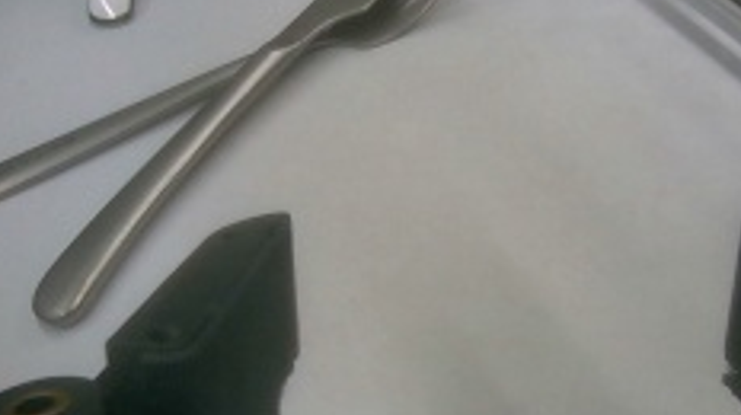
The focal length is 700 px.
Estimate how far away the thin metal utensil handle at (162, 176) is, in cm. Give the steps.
Physical size ~ 10.8 cm
Opposite edges: (43, 318), (273, 44)
Size in pixels = sqrt((273 - 43)**2 + (318 - 44)**2) = 358 px
Depth = focal length * physical size / size in pixels = 700 * 10.8 / 358 = 21.1 cm
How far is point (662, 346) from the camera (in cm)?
17.9
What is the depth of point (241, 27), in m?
0.255
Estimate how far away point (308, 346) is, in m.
0.186
